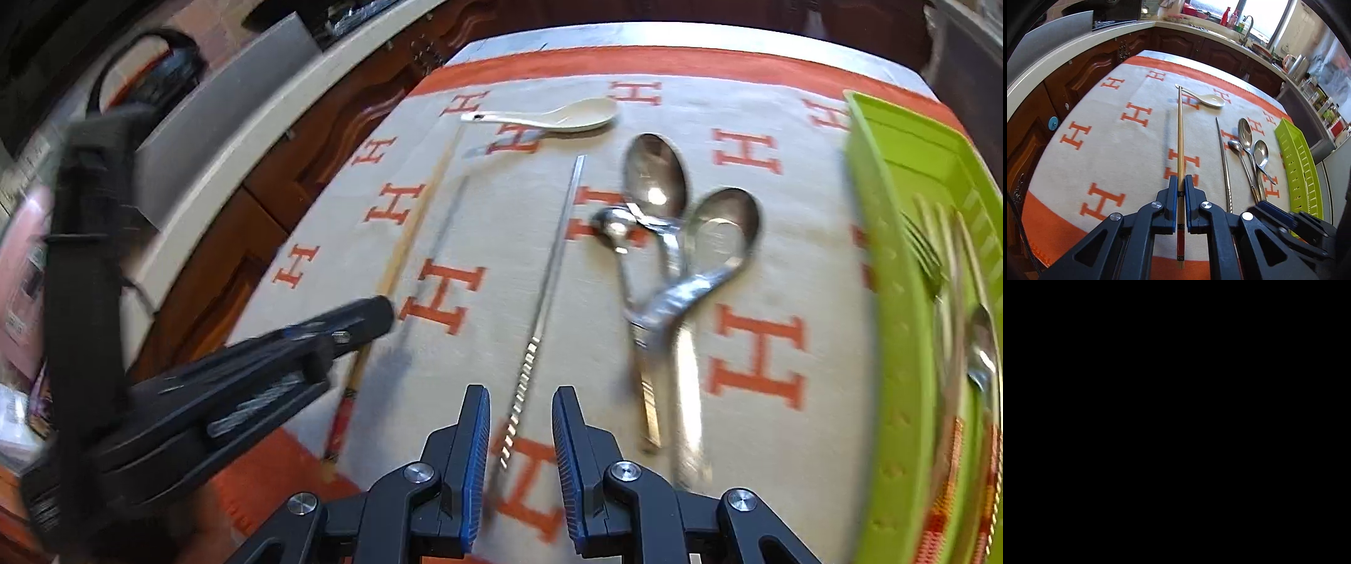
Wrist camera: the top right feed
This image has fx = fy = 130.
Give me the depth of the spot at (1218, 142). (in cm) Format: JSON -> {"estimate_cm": 22}
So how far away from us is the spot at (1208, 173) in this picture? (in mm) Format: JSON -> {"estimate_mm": 182}
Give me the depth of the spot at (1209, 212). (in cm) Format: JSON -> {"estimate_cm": 7}
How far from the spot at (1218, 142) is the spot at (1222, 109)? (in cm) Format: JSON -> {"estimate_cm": 10}
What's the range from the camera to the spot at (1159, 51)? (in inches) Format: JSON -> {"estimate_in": 30}
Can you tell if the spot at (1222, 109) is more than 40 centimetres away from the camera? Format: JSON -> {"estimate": false}
